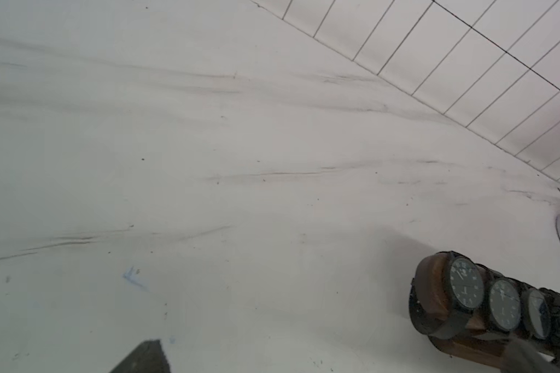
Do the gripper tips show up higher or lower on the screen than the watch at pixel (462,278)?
Lower
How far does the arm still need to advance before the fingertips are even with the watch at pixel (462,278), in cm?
Around 16 cm
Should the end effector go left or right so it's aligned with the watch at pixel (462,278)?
Right
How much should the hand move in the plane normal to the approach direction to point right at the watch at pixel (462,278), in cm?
Right by 11 cm / down by 13 cm
